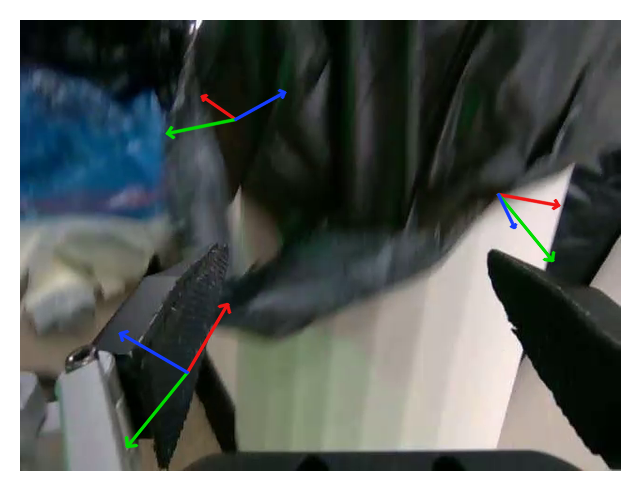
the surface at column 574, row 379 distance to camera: 7.9 centimetres
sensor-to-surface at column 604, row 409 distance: 7.2 centimetres
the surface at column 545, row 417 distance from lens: 31.7 centimetres
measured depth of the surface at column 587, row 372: 7.5 centimetres
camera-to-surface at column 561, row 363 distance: 8.3 centimetres
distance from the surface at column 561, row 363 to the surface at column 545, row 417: 31.4 centimetres
